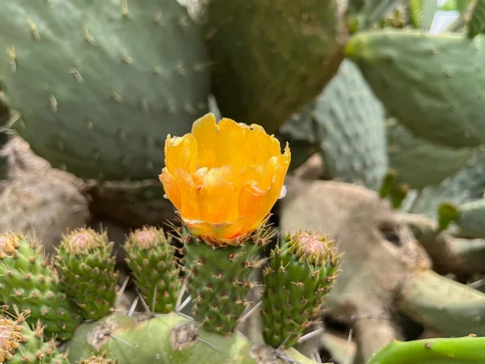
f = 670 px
the yellow cactus flower at column 224, row 178 - width: 0.05 meters
the cactus bud with spines at column 296, row 285 - width: 0.03 meters
the cactus bud with spines at column 296, row 285 depth (from camera): 0.30 meters
the yellow cactus flower at column 224, row 178 distance from the flower petal at column 217, row 230: 0.02 meters
